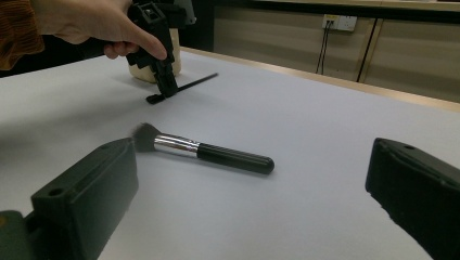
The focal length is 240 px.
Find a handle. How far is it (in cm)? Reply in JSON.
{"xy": [232, 158], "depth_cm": 24.0}
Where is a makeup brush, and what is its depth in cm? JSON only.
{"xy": [152, 141], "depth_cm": 25.9}
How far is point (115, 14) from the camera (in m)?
0.273
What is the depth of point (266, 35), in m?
1.560
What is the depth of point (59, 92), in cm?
40.9
